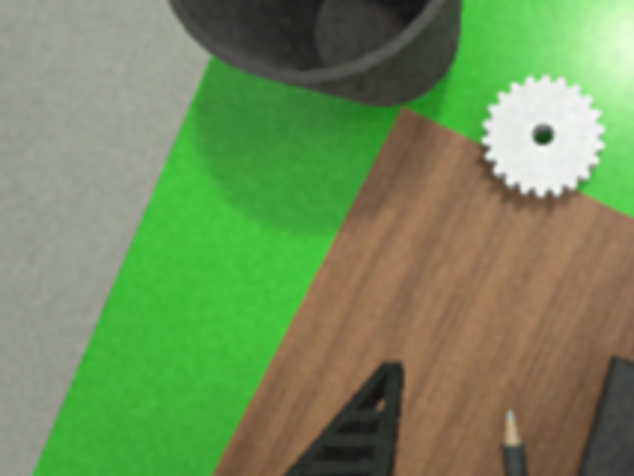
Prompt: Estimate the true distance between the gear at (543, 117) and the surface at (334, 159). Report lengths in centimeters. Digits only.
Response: 8.0

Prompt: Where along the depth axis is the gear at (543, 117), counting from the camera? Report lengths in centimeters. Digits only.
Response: 24.7

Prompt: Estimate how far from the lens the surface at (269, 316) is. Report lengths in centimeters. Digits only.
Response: 29.1

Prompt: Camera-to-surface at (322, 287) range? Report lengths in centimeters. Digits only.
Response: 28.5

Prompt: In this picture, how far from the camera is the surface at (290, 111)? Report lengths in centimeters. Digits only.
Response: 29.1

